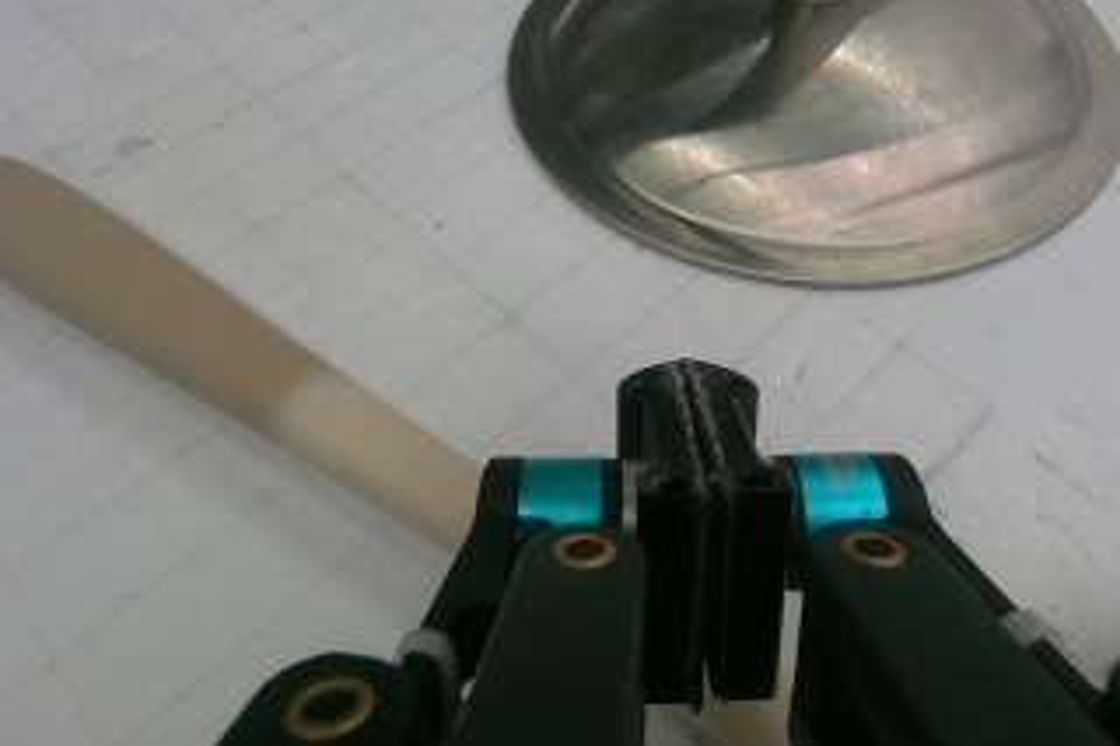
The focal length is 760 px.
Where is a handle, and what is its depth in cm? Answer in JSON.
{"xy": [33, 229], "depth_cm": 15.5}
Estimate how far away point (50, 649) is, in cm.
12.0
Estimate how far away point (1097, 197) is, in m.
0.160
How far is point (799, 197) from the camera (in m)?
0.157
